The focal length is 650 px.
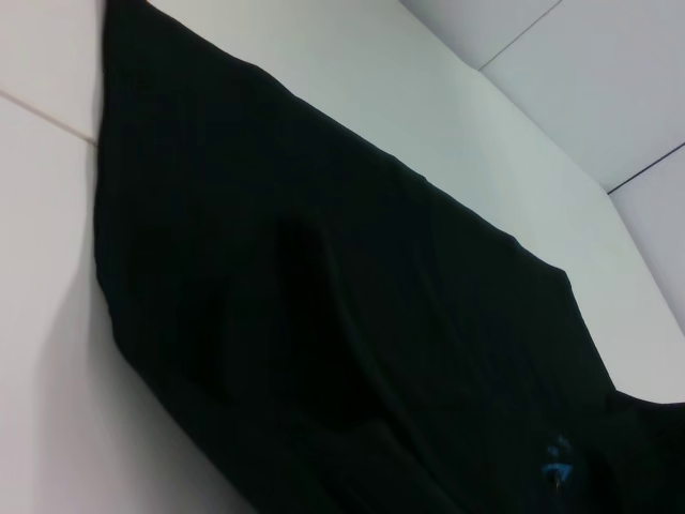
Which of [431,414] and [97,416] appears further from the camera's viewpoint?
[431,414]

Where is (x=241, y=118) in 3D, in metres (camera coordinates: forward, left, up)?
(0.390, 0.056, 0.085)

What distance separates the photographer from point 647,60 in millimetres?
960

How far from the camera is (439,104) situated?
71.9 centimetres

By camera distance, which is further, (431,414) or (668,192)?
(668,192)

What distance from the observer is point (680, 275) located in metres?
1.016

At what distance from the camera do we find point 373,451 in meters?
0.303

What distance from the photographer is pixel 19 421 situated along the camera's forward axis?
205mm

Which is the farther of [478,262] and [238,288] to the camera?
[478,262]

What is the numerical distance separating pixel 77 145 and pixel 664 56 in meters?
0.926

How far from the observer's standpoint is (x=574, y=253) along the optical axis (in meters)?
0.780

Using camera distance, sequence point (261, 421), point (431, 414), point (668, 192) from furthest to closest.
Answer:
point (668, 192) → point (431, 414) → point (261, 421)

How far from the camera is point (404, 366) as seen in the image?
0.371m

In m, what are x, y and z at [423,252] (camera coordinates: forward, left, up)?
(0.468, -0.063, 0.006)

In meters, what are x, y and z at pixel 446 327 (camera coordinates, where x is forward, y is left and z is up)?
(0.434, -0.074, -0.044)

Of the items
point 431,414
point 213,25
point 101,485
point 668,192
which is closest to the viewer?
point 101,485

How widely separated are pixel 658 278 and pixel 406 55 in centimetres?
58.8

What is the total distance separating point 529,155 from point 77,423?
0.777 meters

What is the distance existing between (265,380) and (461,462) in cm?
13.9

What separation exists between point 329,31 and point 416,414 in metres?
0.384

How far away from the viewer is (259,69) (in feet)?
1.457

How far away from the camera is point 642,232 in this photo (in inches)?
42.89

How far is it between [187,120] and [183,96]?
18mm
